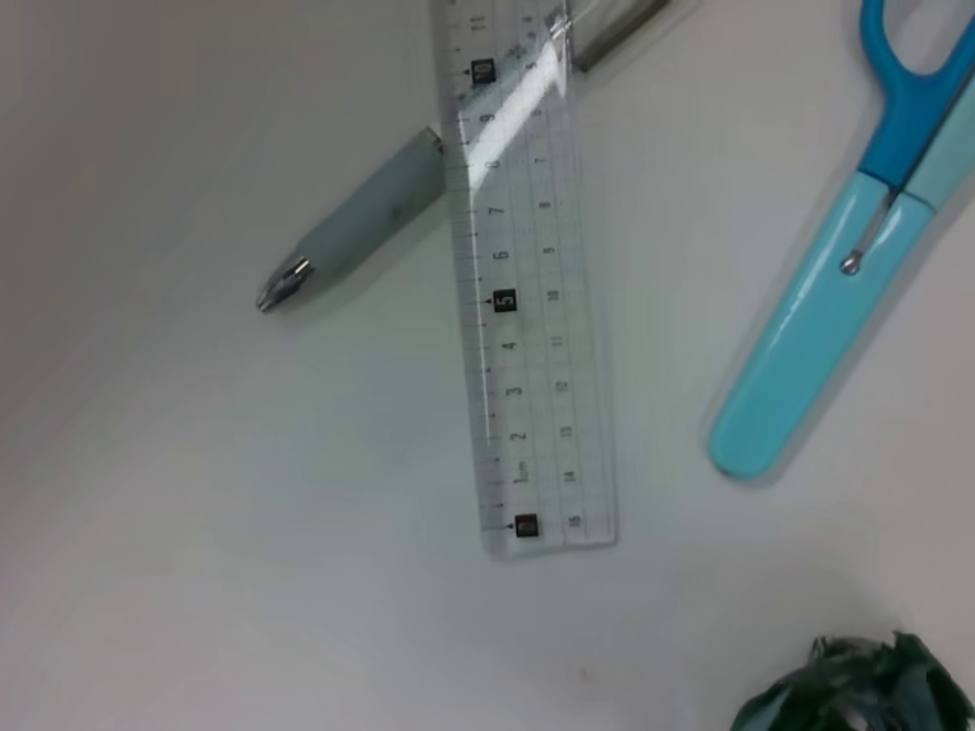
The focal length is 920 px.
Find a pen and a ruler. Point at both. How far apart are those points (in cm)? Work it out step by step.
Pen: pixel (357, 221), depth ≈ 20.4 cm
Ruler: pixel (527, 290), depth ≈ 20.4 cm
Difference in the image plane ≈ 4.1 cm
Depth difference = 20.4 - 20.4 = 0.0 cm
Total distance = √(difference in the image plane² + depth difference²) = √(4.1² + 0.0²) = 4.1 cm
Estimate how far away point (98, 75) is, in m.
0.224
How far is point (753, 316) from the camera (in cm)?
20.0
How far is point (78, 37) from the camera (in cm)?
22.5
